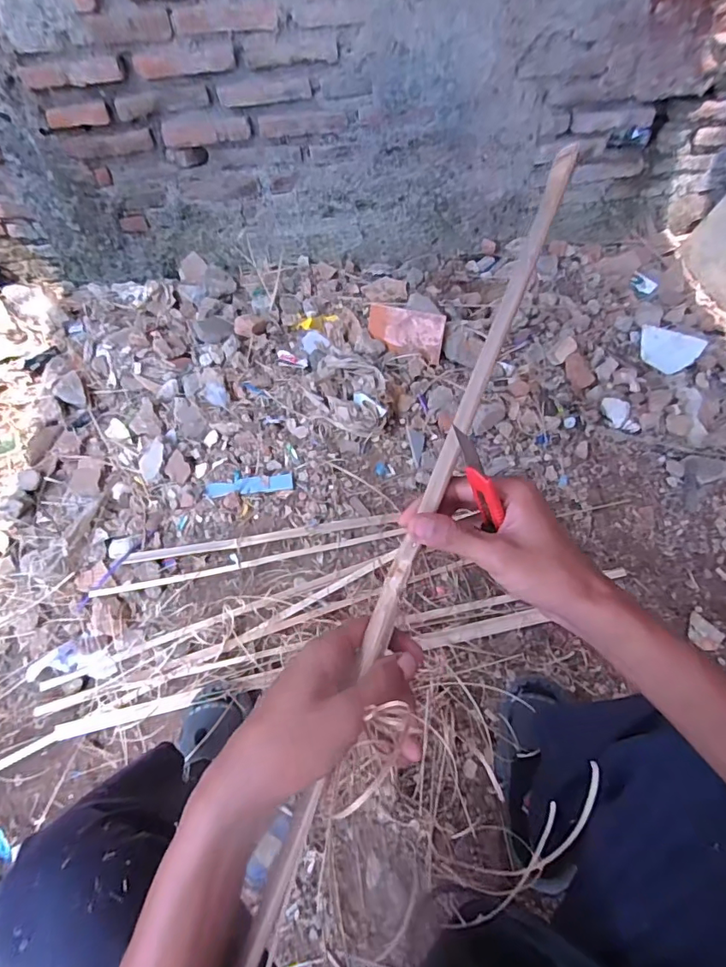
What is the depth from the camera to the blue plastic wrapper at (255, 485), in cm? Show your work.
Edges: (205, 490), (293, 482)
Physical size across the line of sight ~ 20.1 cm
Apparent size = sqrt((293 - 205)**2 + (490 - 482)**2) = 88 px
Focal length ~ 500 px
Depth = focal length * physical size / apparent size = 500 * 20.1 / 88 = 114.2 cm
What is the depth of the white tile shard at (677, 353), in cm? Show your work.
Edges: (640, 334), (704, 350)
Physical size across the line of sight ~ 17.3 cm
Apparent size = sqrt((704 - 640)**2 + (350 - 334)**2) = 66 px
Depth = focal length * physical size / apparent size = 500 * 17.3 / 66 = 131.1 cm
